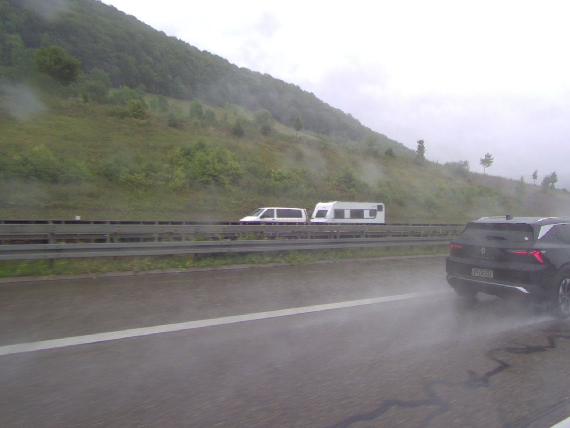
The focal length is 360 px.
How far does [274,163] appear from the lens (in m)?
50.3

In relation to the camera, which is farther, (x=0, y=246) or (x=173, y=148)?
(x=173, y=148)

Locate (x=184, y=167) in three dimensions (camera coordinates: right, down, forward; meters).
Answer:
(-10.75, -4.73, 38.85)

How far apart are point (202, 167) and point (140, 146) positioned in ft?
35.1

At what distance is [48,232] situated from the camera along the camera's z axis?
27.9ft

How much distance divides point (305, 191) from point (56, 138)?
2685 centimetres

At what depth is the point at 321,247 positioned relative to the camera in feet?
39.6

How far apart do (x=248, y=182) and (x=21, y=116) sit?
26.0m

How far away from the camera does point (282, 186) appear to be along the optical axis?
134 ft

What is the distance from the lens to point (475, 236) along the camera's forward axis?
4.56 metres

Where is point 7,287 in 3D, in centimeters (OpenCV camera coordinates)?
(-592, 151, 792)

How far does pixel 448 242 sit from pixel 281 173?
127 feet

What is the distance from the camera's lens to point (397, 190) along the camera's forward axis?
49.3 meters

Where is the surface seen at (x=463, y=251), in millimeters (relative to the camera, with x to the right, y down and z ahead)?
(2301, 458, 4498)

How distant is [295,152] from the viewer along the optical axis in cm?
5542

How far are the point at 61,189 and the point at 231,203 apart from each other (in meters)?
13.8

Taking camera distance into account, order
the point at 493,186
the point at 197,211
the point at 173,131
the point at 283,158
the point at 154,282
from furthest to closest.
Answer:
the point at 493,186 → the point at 283,158 → the point at 173,131 → the point at 197,211 → the point at 154,282

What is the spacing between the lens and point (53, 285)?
8.25 m

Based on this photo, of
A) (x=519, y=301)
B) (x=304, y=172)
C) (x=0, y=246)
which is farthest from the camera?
(x=304, y=172)

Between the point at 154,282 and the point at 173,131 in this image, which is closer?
the point at 154,282

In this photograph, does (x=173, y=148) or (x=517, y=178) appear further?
(x=517, y=178)

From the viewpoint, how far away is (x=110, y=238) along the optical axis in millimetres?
9093

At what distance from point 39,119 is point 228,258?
4189 cm
